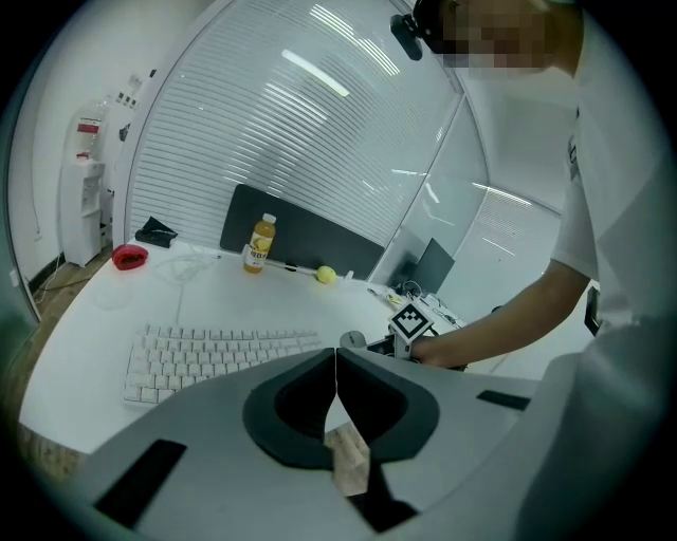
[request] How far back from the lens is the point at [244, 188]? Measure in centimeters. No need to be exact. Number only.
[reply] 44
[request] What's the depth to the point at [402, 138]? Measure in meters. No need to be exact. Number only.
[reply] 0.62
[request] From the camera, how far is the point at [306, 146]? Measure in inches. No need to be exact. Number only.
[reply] 19
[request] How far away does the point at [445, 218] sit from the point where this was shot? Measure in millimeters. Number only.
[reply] 1142
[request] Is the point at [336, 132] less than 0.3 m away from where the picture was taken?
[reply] No.
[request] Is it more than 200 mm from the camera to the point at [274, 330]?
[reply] Yes.
